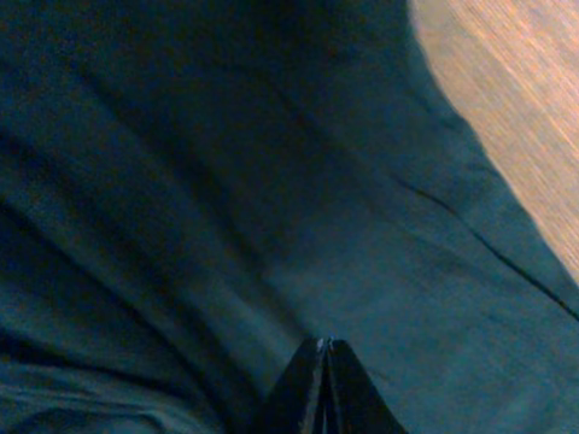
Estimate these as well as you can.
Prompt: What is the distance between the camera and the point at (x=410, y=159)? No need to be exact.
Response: 158 millimetres

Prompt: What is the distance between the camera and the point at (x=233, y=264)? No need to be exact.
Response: 138 millimetres

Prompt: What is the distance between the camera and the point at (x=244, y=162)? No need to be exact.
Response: 144 millimetres

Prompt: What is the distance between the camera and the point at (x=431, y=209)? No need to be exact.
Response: 157 millimetres

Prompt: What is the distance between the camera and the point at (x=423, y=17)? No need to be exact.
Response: 167 millimetres

